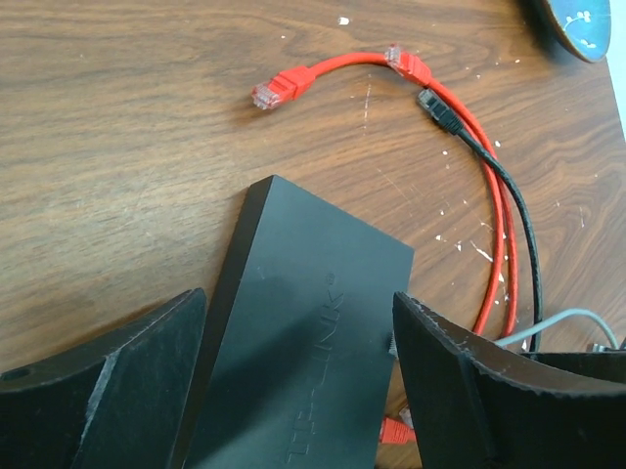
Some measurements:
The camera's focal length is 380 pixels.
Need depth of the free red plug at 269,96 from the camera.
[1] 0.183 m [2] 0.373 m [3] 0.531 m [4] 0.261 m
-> [1]
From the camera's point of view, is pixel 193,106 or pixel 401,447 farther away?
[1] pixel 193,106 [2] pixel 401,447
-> [2]
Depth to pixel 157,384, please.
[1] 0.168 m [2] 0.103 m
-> [2]
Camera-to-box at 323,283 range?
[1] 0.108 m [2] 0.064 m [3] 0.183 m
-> [3]
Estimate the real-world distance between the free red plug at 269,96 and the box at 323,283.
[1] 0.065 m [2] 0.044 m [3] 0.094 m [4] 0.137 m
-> [3]
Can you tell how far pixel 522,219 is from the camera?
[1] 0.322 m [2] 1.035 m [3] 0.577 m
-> [1]
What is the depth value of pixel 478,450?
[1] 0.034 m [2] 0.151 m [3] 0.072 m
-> [3]
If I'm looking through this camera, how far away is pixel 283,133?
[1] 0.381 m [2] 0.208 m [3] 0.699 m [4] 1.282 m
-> [2]
